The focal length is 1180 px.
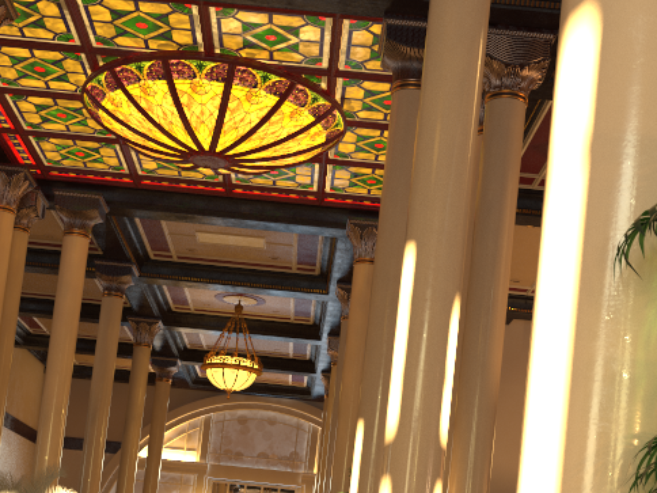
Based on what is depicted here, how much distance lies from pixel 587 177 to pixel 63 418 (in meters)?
13.7

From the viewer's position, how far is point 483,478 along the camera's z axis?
9.76 m

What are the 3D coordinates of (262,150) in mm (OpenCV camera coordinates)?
(-741, -1020, 13315)

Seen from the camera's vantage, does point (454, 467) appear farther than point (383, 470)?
Yes

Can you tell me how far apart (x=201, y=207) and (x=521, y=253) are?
16.0 feet

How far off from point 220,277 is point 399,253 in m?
10.3

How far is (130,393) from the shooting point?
22977mm

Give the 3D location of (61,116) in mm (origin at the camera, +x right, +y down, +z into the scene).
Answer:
(-3171, -1499, 14351)

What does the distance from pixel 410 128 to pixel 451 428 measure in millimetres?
2677

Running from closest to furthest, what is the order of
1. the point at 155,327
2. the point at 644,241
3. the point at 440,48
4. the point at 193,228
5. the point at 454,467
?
the point at 644,241 < the point at 440,48 < the point at 454,467 < the point at 193,228 < the point at 155,327

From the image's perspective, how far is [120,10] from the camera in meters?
11.7

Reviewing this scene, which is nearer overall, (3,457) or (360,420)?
(360,420)

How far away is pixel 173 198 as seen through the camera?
1660cm

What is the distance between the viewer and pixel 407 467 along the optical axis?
6.35 meters

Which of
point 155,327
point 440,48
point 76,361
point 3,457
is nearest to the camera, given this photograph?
point 440,48

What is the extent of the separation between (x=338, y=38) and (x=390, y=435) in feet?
19.9

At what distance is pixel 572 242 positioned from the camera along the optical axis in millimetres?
2512

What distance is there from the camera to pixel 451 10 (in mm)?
7096

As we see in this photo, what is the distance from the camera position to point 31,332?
89.6ft

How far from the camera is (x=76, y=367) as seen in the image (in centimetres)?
3114

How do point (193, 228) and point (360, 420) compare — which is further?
point (193, 228)

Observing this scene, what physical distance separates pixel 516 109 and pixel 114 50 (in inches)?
169

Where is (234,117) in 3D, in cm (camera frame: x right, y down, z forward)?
(-101, -131, 1280)
